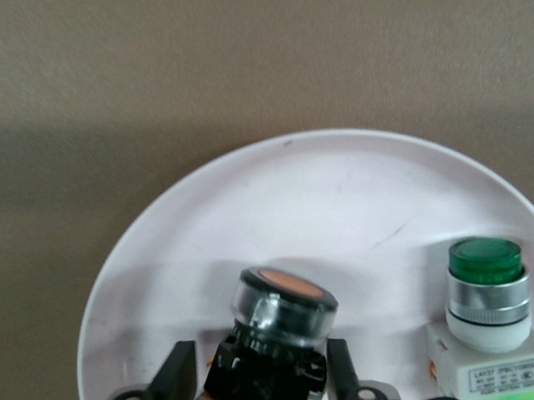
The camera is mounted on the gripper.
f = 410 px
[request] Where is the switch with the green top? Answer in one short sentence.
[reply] The switch with the green top is on the plate, to the right of the orange-topped switch.
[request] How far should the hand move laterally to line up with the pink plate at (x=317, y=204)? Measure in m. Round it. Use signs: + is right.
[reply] 0.02
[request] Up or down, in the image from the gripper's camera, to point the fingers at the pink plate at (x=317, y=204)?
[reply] up
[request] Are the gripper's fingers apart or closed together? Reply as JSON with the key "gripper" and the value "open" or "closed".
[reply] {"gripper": "open"}
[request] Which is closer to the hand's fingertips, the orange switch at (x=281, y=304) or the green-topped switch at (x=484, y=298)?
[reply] orange switch
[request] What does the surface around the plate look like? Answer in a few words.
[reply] A plain brown surface
